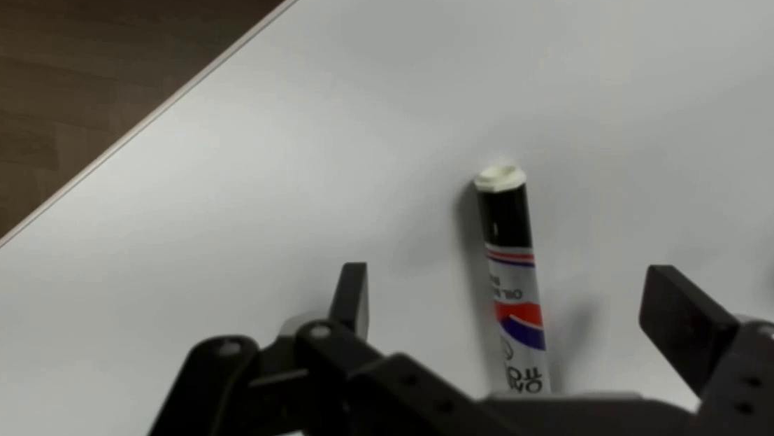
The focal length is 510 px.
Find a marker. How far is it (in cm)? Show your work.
Position in the image: (501, 193)
Endpoints: (490, 283), (535, 278)
Apparent size = sqrt((535 - 490)**2 + (283 - 278)**2) = 45 px
Actual size ~ 1.5 cm
Depth = focal length * actual size / apparent size = 510 * 1.5 / 45 = 17.0 cm
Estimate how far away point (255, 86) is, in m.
0.165
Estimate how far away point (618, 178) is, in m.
0.172
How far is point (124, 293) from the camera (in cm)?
19.2
